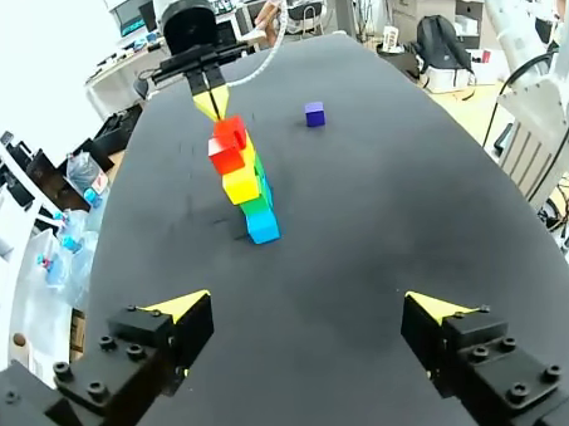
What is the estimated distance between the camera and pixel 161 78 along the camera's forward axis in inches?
11.53

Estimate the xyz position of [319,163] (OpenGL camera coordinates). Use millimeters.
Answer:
(51, 72, -381)

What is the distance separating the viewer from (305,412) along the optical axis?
0.657 ft

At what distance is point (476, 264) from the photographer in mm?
235

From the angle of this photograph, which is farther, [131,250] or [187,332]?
[131,250]

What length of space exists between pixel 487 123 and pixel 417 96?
1.466 m

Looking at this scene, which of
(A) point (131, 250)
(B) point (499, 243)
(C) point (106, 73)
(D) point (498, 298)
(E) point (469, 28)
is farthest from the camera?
(C) point (106, 73)

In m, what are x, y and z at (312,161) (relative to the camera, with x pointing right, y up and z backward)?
(0.041, 0.077, -0.387)

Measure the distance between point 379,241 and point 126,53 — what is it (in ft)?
9.596

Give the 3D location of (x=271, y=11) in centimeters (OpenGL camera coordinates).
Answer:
(-14.3, 167.7, -175.3)

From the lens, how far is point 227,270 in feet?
1.030

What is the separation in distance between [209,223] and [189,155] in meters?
0.185

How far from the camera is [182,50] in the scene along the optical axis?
0.936 ft

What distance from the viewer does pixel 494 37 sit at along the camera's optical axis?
1391mm

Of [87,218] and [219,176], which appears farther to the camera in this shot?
[87,218]

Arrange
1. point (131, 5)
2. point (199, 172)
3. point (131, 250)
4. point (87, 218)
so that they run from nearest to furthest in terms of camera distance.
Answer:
point (131, 250) → point (199, 172) → point (87, 218) → point (131, 5)

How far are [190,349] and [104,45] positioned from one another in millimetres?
3706

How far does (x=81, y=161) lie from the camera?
61.75 inches

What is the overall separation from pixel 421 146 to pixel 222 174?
0.952 ft

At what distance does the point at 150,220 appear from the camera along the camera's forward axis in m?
0.401

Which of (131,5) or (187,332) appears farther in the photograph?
(131,5)

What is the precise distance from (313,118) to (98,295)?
0.464m

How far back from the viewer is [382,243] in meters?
0.286
